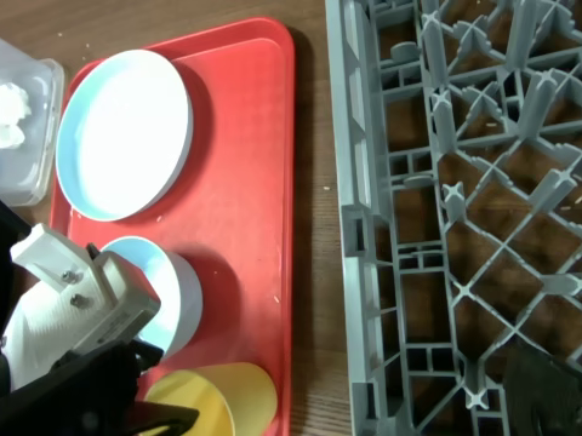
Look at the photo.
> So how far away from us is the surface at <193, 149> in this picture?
Around 40.0 cm.
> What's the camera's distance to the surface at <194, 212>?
Depth: 38.7 cm.
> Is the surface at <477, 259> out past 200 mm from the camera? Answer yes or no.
yes
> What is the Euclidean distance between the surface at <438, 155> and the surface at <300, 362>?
19.6 cm or so.
